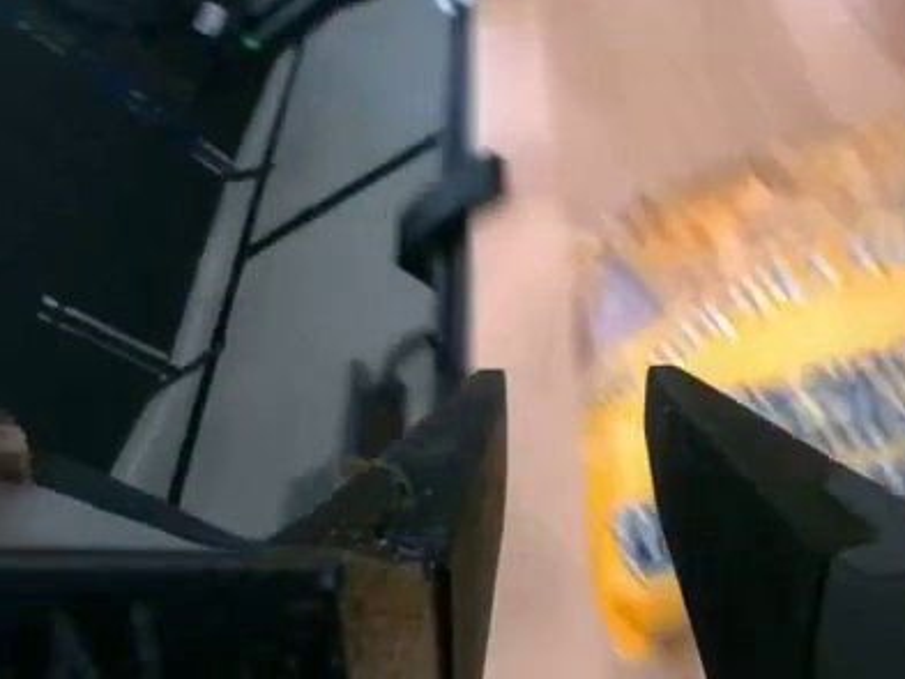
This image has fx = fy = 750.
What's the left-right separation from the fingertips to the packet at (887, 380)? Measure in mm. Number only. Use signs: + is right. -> 63
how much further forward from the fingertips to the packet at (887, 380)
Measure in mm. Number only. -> 30
